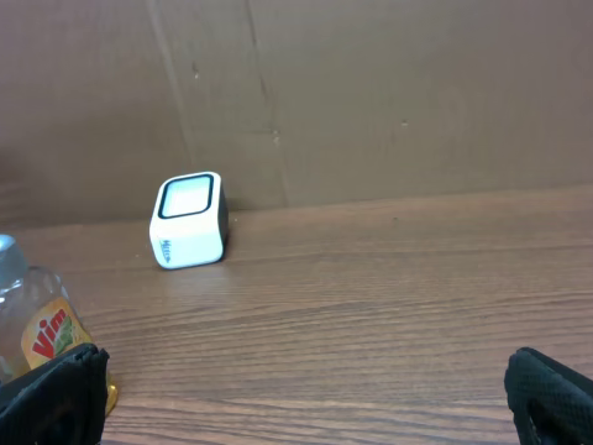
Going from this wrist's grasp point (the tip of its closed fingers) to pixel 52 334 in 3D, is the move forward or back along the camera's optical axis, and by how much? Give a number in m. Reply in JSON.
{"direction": "forward", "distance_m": 0.193}

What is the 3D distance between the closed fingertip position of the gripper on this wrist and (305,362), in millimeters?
264

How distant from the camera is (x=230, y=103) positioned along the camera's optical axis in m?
0.603

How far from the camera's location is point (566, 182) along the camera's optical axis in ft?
1.817

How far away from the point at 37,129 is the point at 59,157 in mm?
55

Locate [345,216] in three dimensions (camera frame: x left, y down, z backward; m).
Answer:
(-0.072, -0.008, -0.588)

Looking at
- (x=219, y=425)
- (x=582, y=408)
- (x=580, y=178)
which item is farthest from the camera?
(x=580, y=178)

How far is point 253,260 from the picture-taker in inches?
20.48

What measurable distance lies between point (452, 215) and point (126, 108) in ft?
1.703

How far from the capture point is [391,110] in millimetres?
561

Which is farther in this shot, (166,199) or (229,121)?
(229,121)

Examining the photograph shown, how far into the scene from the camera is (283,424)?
295 millimetres

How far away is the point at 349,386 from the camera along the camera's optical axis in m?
0.315

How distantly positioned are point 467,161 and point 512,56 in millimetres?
147

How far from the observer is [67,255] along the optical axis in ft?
2.079

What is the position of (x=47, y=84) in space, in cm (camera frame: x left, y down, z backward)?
(39.5, -21.9, -65.1)

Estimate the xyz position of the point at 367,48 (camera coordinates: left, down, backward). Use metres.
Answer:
(-0.096, -0.234, -0.533)

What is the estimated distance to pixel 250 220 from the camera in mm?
638

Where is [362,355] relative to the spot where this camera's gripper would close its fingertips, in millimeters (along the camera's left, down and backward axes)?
(-52, 79, -246)

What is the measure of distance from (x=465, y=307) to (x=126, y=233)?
539mm

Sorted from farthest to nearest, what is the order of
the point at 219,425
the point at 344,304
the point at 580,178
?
the point at 580,178, the point at 344,304, the point at 219,425

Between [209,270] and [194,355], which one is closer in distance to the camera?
[194,355]

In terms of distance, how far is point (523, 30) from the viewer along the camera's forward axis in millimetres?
486

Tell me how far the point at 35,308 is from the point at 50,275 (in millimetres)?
28

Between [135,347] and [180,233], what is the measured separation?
0.509ft

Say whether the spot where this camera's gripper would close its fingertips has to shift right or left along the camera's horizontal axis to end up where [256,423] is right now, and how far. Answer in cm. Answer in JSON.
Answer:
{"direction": "left", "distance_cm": 3.4}

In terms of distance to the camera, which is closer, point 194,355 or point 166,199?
point 194,355
